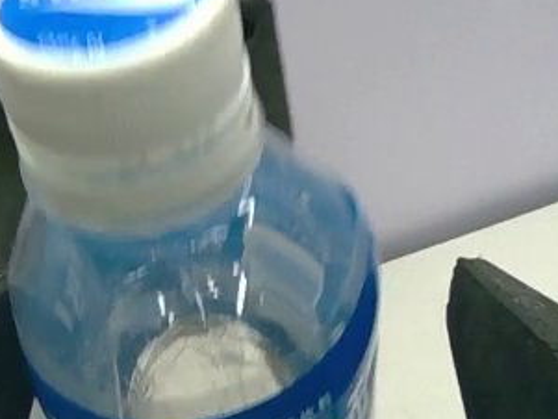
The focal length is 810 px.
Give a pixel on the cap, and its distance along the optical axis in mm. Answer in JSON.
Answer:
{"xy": [104, 23], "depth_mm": 89}

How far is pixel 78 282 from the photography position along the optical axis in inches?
4.37

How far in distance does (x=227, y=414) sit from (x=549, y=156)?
0.85m

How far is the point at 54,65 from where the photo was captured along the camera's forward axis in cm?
8.6

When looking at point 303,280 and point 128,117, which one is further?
point 303,280

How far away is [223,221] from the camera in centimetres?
10.8

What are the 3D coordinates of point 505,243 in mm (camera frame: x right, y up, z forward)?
(247, -37, 891)

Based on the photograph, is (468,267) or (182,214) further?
(468,267)

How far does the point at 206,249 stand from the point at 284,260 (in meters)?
0.01

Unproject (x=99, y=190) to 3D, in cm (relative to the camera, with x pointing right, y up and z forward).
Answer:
(-2.2, 0.2, 9.8)

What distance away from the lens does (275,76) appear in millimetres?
206

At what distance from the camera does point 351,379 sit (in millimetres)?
121

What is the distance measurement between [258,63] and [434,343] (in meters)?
0.64

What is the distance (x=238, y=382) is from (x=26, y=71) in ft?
0.17

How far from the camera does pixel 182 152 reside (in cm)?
9.5

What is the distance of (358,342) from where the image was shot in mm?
121

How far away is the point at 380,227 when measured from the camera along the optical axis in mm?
887

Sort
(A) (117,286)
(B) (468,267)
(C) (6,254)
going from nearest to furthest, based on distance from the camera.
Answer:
(A) (117,286)
(B) (468,267)
(C) (6,254)
